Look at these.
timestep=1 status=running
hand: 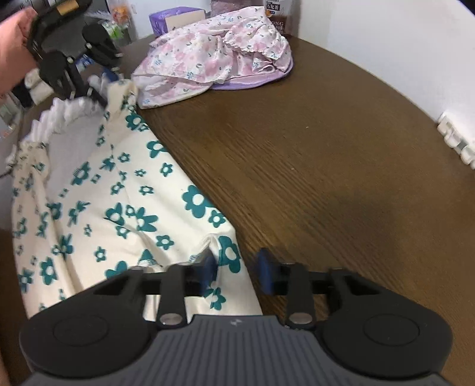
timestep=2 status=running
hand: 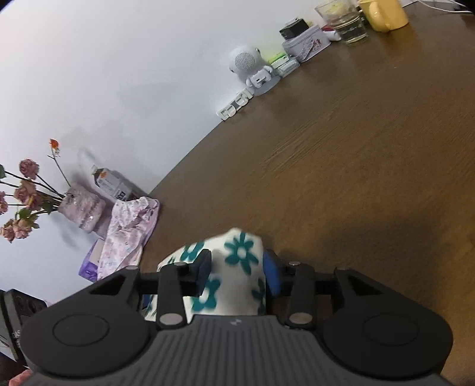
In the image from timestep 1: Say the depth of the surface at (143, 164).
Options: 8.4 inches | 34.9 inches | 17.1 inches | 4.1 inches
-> 8.4 inches
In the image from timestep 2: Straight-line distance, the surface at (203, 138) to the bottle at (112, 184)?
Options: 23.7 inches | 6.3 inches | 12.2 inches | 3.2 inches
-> 12.2 inches
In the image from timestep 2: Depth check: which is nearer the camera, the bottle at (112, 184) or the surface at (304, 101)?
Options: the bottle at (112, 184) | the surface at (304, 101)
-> the surface at (304, 101)
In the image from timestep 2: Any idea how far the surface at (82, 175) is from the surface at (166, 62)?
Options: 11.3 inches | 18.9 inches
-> 18.9 inches
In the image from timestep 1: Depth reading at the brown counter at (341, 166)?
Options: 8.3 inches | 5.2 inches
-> 8.3 inches
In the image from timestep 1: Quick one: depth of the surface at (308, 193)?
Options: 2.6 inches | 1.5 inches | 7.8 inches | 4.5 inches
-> 7.8 inches
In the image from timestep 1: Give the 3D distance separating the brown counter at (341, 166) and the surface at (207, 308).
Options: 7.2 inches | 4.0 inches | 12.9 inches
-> 7.2 inches
